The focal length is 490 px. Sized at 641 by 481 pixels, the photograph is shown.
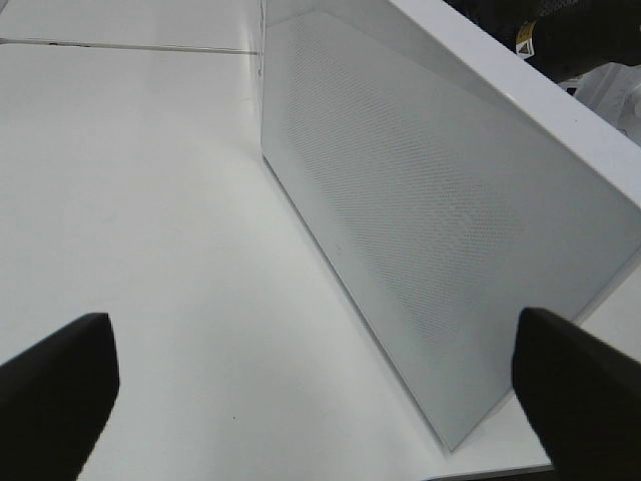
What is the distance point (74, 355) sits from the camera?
10.0cm

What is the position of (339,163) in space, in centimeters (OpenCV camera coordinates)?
(1.5, -4.1, 37.3)

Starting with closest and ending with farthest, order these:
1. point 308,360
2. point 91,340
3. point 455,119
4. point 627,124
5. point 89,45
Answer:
point 91,340 < point 455,119 < point 308,360 < point 627,124 < point 89,45

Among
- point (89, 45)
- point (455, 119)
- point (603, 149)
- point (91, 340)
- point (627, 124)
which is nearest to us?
point (91, 340)

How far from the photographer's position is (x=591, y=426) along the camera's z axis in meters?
0.093

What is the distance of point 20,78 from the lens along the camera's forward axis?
59.3 cm

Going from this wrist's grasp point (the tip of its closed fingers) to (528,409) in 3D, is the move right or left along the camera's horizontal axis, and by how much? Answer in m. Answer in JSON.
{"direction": "right", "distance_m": 0.049}

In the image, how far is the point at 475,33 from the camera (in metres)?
0.250

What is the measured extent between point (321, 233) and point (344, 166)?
0.323ft

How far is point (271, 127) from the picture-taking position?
486 mm

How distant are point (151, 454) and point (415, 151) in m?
0.258

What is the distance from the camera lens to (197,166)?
0.520m

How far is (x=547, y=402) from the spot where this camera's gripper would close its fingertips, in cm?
5.2

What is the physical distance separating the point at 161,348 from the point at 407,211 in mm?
215

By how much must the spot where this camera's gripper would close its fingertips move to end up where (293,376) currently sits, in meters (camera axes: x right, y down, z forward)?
(-0.018, 0.087, 0.253)

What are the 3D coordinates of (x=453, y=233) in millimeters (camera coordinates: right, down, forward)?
(74, 8, 271)

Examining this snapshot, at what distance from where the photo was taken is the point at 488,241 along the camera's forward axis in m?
0.247

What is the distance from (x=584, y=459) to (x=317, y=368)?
297 mm

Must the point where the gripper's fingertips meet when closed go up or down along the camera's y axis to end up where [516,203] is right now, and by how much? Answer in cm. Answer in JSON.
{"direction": "up", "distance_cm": 3.8}

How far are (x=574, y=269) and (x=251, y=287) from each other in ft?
0.904

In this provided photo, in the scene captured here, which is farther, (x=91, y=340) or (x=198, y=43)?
(x=198, y=43)

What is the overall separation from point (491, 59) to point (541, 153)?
5.7 centimetres

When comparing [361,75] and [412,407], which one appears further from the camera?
[412,407]

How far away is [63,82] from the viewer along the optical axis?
23.48 inches

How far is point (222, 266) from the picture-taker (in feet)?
1.434

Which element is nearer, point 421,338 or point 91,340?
point 91,340

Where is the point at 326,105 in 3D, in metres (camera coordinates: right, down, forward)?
(0.006, -0.084, 0.367)
